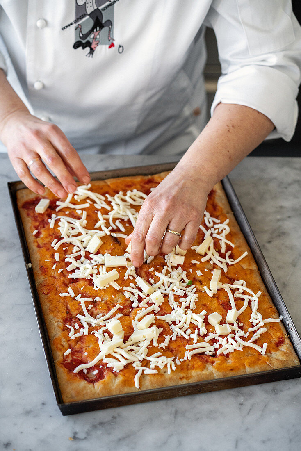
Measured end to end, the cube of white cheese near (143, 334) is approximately 40 millimeters.
